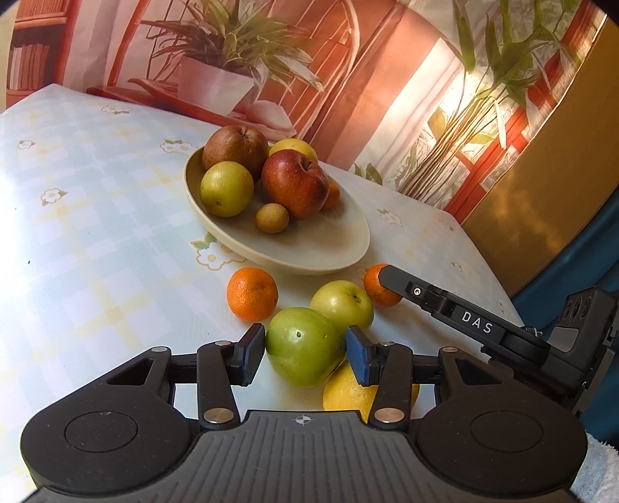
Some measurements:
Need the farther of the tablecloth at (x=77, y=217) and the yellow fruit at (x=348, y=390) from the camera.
The tablecloth
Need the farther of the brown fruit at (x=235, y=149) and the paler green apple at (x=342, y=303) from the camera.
The brown fruit
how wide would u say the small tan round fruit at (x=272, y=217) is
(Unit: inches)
1.1 inches
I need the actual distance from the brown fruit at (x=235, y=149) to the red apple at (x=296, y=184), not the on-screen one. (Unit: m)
0.064 meters
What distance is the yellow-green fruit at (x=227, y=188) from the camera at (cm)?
21.7 centimeters
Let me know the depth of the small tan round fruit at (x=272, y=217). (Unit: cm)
24.2 centimeters
